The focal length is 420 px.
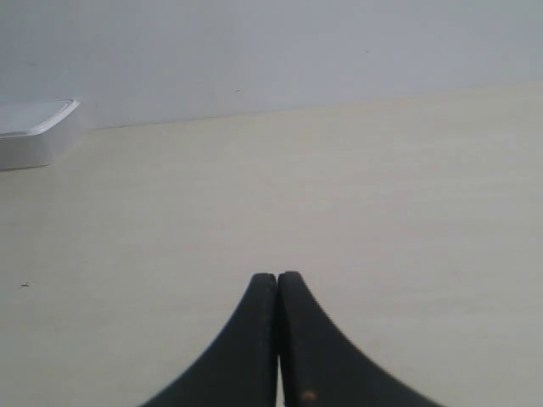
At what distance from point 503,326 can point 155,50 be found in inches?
23.88

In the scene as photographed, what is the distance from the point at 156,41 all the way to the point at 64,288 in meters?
0.423

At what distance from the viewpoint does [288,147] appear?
0.599 m

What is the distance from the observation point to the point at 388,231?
0.420m

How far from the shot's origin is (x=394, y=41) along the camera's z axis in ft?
2.128

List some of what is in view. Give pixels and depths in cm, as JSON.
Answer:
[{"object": "plain wall", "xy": [297, 52], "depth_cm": 66.6}, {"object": "white container", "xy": [34, 132], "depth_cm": 62.9}]

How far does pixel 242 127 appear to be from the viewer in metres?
0.679

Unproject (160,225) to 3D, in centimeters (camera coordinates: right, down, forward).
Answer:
(-12.5, 4.2, 47.8)

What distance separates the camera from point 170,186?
549 millimetres

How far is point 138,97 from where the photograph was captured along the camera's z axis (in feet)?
2.392

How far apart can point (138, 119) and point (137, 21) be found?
169 millimetres

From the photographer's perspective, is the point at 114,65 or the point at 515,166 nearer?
the point at 515,166

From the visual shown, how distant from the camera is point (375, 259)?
1.274 feet

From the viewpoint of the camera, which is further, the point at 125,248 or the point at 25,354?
the point at 125,248

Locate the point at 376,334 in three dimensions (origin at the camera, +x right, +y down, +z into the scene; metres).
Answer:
(0.081, 0.112, 0.321)

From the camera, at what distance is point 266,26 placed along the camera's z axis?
25.45 inches

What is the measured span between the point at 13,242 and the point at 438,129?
0.557 metres

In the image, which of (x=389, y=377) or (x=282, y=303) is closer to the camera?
(x=389, y=377)
